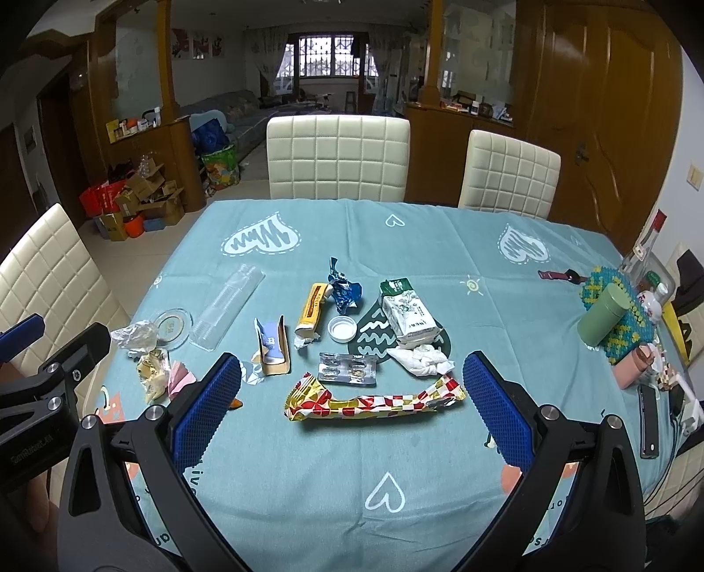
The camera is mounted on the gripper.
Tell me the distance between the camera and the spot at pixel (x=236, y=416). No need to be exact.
283 mm

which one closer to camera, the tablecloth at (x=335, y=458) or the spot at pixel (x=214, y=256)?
the tablecloth at (x=335, y=458)

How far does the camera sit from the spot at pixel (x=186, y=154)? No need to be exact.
1798 mm

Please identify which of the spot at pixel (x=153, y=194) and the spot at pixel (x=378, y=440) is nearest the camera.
the spot at pixel (x=378, y=440)

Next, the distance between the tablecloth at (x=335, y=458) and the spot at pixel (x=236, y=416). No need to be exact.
129 mm

